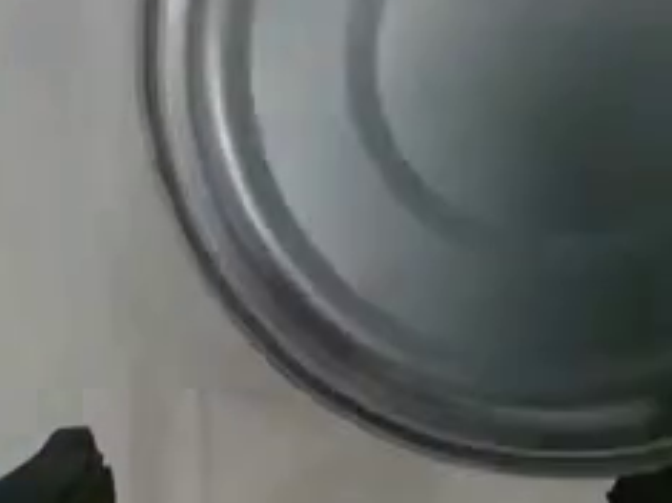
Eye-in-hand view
Operator: How much extra distance from the camera does the spot at pixel [161, 244] have compared with the spot at pixel [630, 184], in centimetres? Digits only.
Robot: 4.2
Operator: Can you tell how far the spot at pixel [438, 470] is from the camera, in centimetres? Digits only.
Robot: 14.5
Operator: Depth of the spot at pixel [653, 178] from the viewer, in centimetres? Digits only.
Robot: 10.2
Operator: The spot at pixel [639, 370] — depth, in centimetres? Digits only.
Robot: 10.3
Operator: Looking at this photo, what's the depth of the spot at pixel [553, 410], in centimetres? Digits only.
Robot: 10.5
Operator: I'd like the distance from the camera to the spot at pixel [613, 112]. Measure in centimetres. Digits only.
Robot: 10.2
